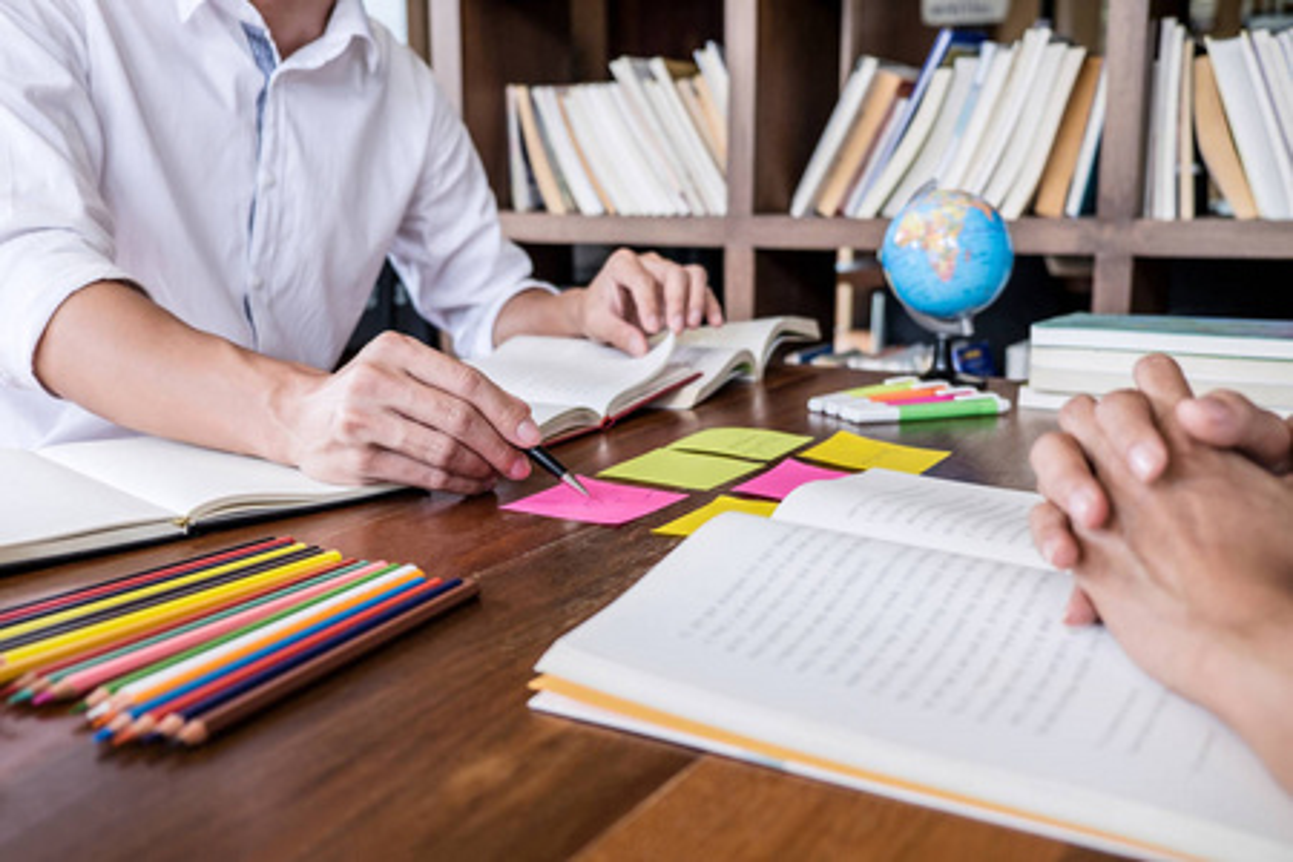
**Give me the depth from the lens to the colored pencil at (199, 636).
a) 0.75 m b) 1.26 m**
a)

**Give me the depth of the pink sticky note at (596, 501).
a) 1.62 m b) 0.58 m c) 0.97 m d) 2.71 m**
c)

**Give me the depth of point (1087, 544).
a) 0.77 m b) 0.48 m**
a)

